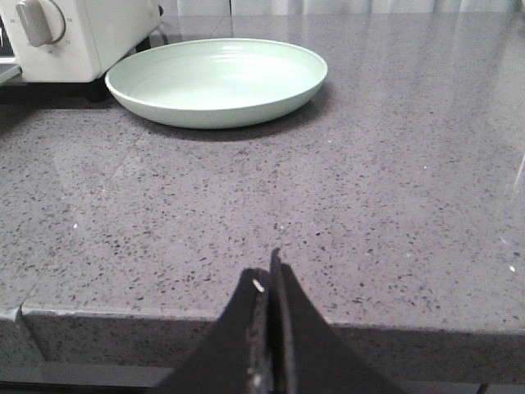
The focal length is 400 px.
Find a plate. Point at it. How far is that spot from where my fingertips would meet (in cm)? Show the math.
Where the fingertips would meet: at (270, 298), depth ≈ 11.7 cm
Plate: at (221, 82), depth ≈ 40.2 cm
Ahead = object depth - fingertip depth = 40.2 - 11.7 = 28.5 cm
Right of the fingertips ≈ -4.1 cm
Down from the fingertips ≈ -13.6 cm
Total distance = √(ahead² + right² + down²) = √(28.5² + (-4.1)² + (-13.6)²) = 31.8 cm
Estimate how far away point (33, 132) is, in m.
0.327
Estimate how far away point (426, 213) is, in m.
0.227
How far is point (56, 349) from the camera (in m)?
0.186
